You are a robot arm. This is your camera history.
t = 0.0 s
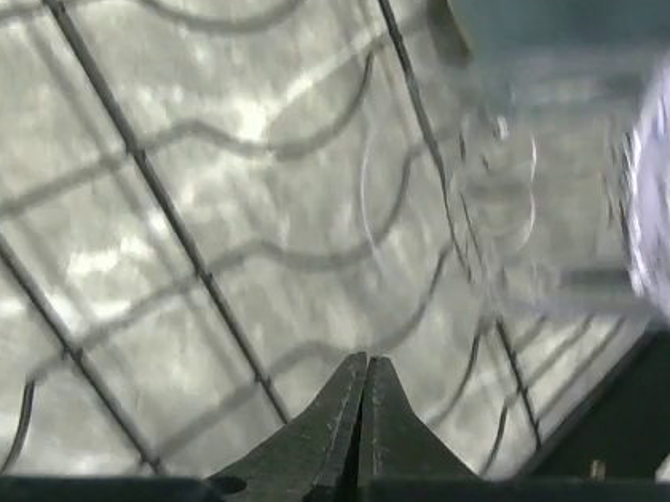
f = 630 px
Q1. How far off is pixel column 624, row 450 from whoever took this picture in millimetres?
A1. 233

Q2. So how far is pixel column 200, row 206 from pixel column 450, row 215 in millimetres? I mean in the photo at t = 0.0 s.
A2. 101

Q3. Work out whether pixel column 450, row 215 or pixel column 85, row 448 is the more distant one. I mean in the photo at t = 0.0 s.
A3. pixel column 450, row 215

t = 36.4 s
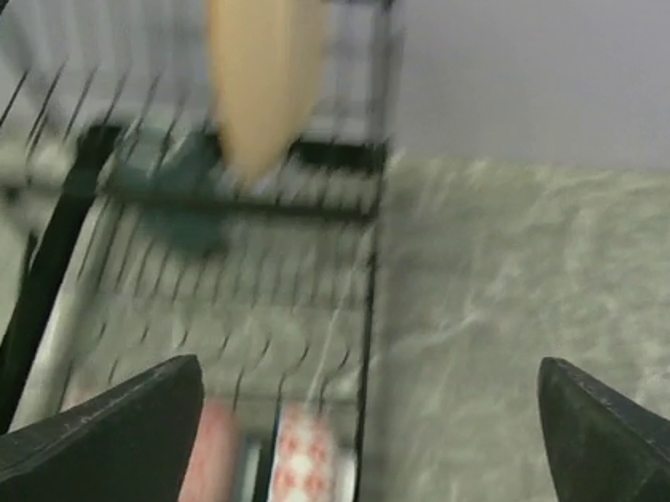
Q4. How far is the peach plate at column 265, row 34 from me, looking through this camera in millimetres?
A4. 300

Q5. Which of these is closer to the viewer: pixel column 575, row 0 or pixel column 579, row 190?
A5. pixel column 575, row 0

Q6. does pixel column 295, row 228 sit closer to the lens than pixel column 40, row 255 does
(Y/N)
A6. N.

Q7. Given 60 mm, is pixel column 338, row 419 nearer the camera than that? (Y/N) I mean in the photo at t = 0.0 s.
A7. N.

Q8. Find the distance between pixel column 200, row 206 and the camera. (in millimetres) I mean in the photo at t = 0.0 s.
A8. 192

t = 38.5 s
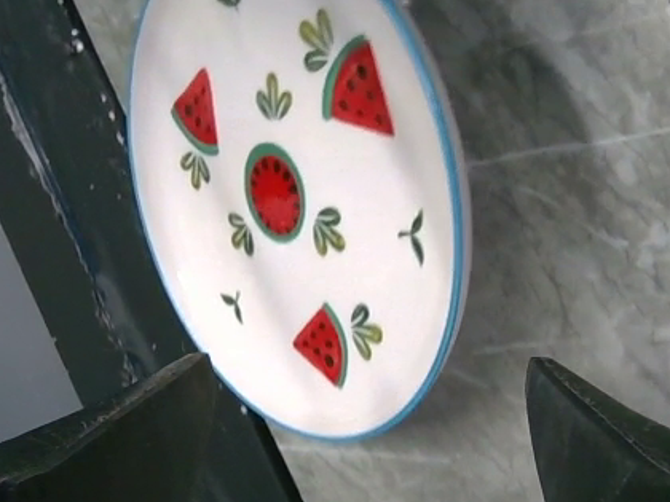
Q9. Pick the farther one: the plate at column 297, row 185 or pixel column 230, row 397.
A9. pixel column 230, row 397

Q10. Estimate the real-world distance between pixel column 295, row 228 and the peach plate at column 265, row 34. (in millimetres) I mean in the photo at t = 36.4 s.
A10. 341

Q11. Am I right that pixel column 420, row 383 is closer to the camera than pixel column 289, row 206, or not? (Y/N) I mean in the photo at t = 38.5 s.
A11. Y.

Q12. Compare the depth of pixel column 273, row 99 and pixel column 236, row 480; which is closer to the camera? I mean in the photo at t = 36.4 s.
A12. pixel column 273, row 99

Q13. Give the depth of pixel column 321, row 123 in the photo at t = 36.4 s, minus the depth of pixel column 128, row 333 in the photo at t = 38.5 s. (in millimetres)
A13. 308

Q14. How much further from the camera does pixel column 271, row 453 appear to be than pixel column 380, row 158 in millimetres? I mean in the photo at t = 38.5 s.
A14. 102

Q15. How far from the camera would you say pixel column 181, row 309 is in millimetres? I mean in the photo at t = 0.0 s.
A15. 191

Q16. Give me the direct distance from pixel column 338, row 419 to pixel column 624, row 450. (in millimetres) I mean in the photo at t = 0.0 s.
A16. 182

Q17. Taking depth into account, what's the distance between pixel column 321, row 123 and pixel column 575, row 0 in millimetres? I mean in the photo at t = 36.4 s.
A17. 271

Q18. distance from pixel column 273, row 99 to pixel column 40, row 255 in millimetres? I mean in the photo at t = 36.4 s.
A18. 315

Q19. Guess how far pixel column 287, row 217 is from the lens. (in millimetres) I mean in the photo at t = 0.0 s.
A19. 208

